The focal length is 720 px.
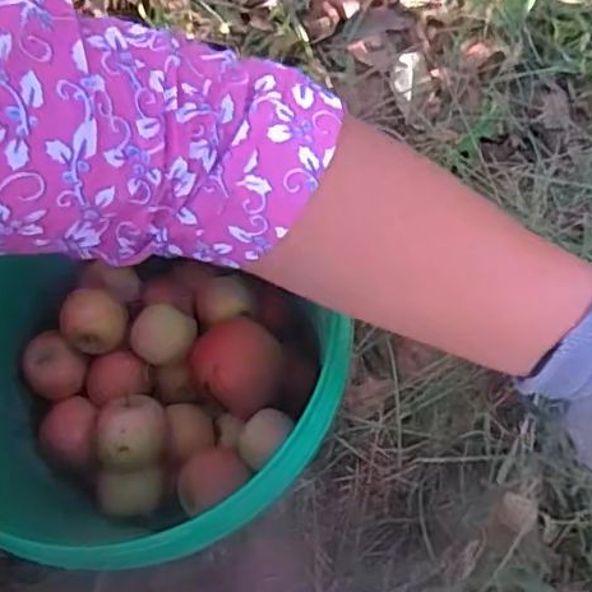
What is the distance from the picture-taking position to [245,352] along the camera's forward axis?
0.540m

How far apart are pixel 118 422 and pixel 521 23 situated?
1.726ft

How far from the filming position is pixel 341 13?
75.1 cm

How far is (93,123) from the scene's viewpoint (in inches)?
8.91

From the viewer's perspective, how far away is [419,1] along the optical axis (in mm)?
766

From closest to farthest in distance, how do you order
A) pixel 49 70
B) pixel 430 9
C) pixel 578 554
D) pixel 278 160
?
pixel 49 70 < pixel 278 160 < pixel 578 554 < pixel 430 9

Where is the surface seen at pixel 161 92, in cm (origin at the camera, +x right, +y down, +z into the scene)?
(-4.8, -7.2, 25.4)

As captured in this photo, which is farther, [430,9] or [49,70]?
[430,9]

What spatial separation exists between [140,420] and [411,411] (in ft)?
0.801

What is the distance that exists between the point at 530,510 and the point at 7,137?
41.2 cm

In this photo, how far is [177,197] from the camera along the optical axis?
0.270 m

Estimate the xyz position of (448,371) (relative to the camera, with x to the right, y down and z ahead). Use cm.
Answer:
(13.6, 6.8, 64.5)

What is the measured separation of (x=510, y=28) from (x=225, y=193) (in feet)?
1.736

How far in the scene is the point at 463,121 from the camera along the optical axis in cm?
72.5

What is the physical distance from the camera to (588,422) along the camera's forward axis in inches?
12.99

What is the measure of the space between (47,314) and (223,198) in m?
0.325

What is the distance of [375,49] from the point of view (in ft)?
2.394

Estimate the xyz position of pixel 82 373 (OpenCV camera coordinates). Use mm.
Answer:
(-163, 59, 554)

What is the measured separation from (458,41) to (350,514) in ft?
1.580

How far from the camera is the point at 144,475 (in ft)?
1.791

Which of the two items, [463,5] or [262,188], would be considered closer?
[262,188]

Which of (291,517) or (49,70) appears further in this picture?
(291,517)

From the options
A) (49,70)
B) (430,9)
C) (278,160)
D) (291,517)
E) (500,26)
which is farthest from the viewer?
(430,9)
